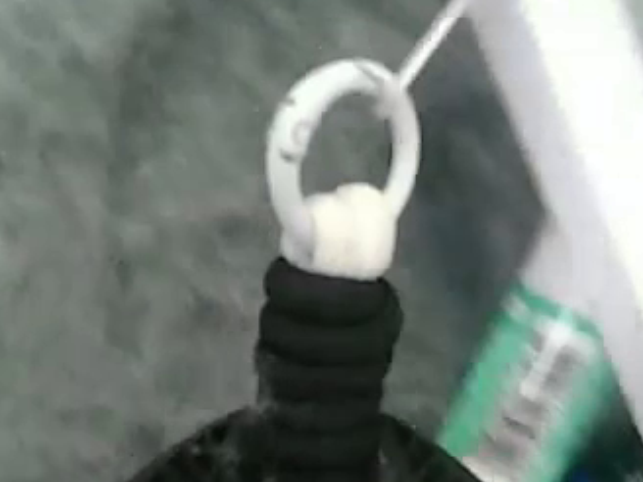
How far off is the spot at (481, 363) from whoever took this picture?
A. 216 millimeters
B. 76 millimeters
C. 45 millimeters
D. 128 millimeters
D

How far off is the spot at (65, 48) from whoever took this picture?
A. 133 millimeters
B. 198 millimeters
A

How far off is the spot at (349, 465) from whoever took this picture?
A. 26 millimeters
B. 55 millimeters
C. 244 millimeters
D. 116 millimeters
D

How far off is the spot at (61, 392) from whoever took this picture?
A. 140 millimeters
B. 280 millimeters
A

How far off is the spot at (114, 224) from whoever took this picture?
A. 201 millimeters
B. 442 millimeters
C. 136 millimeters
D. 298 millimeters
C

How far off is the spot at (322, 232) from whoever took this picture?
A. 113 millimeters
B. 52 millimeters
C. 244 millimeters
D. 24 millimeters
A

